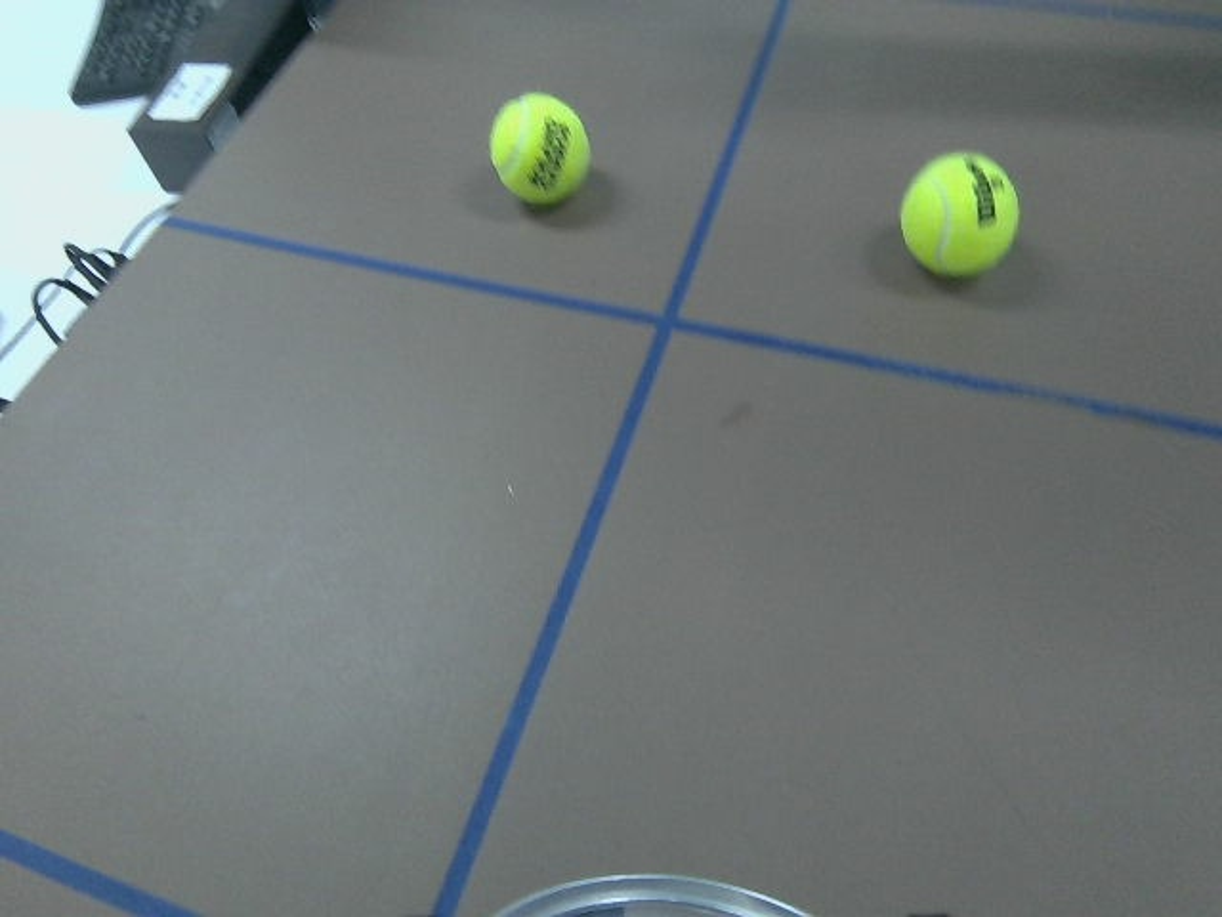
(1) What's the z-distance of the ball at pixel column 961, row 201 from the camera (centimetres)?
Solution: Maybe 50.9 centimetres.
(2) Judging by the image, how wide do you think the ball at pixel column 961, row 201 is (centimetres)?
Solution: I'd estimate 6.6 centimetres.
